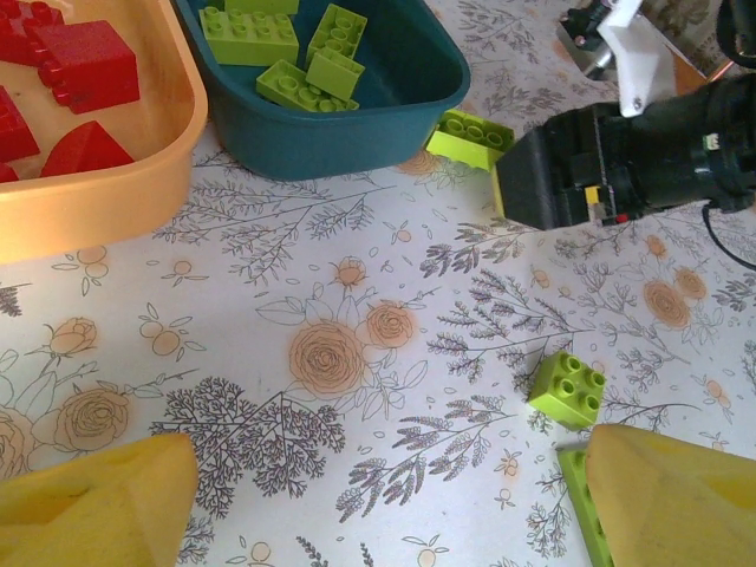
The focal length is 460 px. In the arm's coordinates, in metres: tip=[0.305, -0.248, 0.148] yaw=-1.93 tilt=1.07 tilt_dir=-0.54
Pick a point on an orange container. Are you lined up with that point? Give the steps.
Orange container: pixel (51, 215)
Going straight down, the gripper lands at: (297, 524)
Error right in the picture ≈ -0.117 m
Error up in the picture ≈ 0.102 m
Picture right, in the arm's axes = (cos(yaw), sin(yaw)) = (cos(-1.93), sin(-1.93)) = (-0.352, -0.936)
Picture up, in the arm's axes = (-sin(yaw), cos(yaw)) = (0.936, -0.352)
Move = error right × picture right + error up × picture up = -0.117 × (-0.352, -0.936) + 0.102 × (0.936, -0.352) = (0.137, 0.074) m
Goal = tip + move = (0.305, -0.248) + (0.137, 0.074) = (0.442, -0.174) m
Length of the move = √(0.137² + 0.074²) = 0.156 m
Lined up (within 0.02 m)? 0.156 ≥ 0.02, so no
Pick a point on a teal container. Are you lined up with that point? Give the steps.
Teal container: pixel (416, 77)
Going straight down, the gripper lands at: (297, 524)
Error right in the picture ≈ 0.051 m
Error up in the picture ≈ 0.281 m
Picture right, in the arm's axes = (cos(yaw), sin(yaw)) = (cos(-1.93), sin(-1.93)) = (-0.352, -0.936)
Picture up, in the arm's axes = (-sin(yaw), cos(yaw)) = (0.936, -0.352)
Move = error right × picture right + error up × picture up = 0.051 × (-0.352, -0.936) + 0.281 × (0.936, -0.352) = (0.245, -0.147) m
Goal = tip + move = (0.305, -0.248) + (0.245, -0.147) = (0.550, -0.395) m
Length of the move = √(0.245² + (-0.147)²) = 0.286 m
Lined up (within 0.02 m)? 0.286 ≥ 0.02, so no
